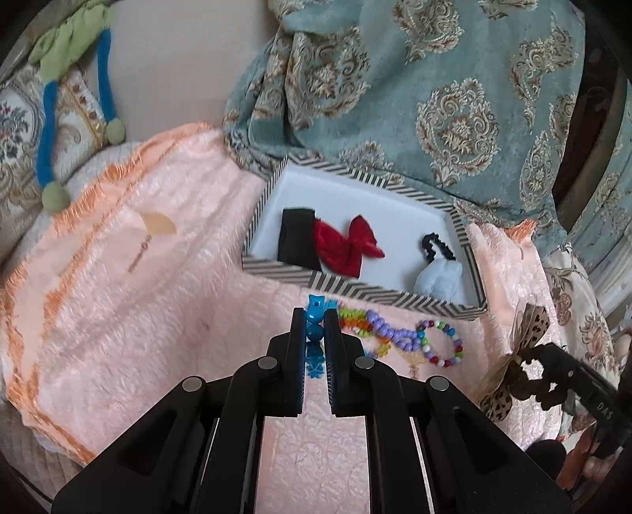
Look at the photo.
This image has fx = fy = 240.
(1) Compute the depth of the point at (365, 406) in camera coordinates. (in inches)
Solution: From the viewpoint of this photo, the point at (365, 406) is 2.6in away.
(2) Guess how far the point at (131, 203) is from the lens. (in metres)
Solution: In this image, the depth of the point at (131, 203) is roughly 0.297m.
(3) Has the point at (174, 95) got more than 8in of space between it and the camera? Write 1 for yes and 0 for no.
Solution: 1
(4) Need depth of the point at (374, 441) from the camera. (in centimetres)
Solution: The distance from the camera to the point at (374, 441) is 4.9cm.
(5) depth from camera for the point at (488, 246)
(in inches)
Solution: From the lens, the point at (488, 246) is about 16.6in away.
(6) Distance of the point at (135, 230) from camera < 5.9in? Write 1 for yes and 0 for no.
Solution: 0
